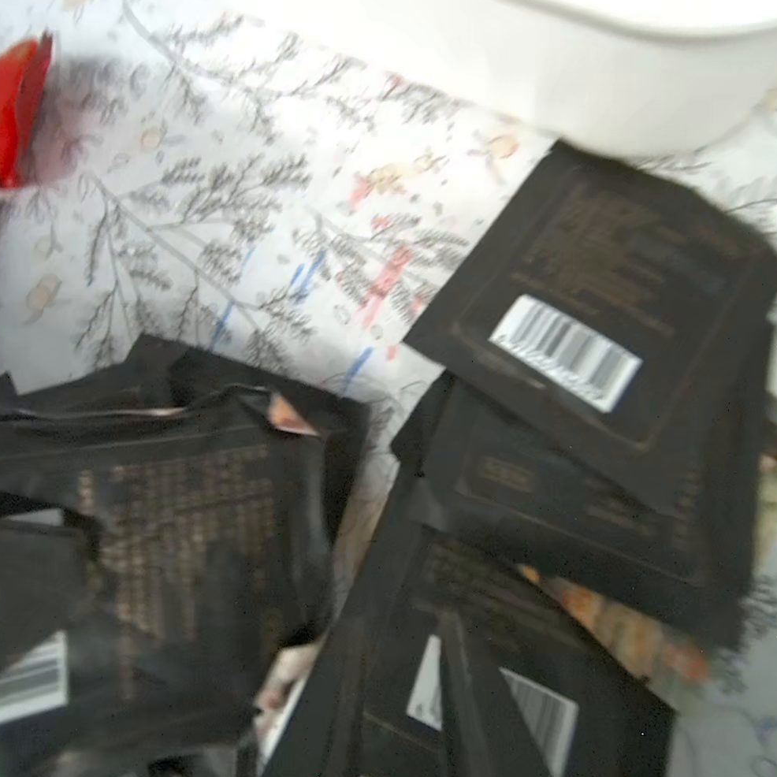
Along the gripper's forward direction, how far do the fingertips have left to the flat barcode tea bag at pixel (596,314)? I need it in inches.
2.9
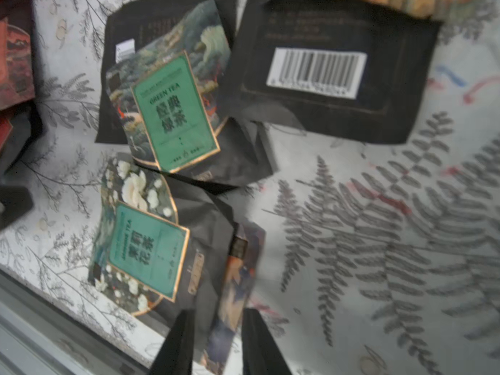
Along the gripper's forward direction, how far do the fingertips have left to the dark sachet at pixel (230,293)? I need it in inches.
1.0
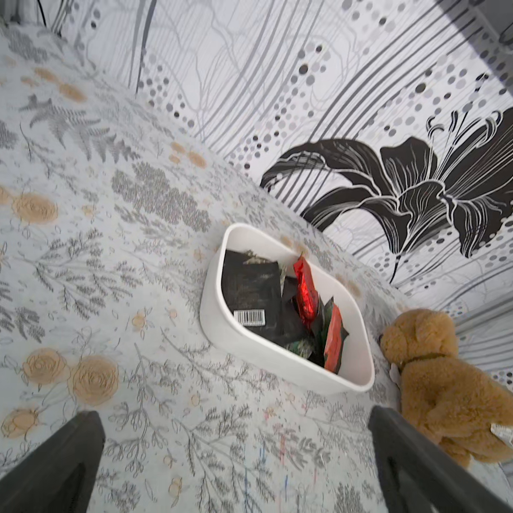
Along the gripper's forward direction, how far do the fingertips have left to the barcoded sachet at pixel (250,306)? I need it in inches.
8.7
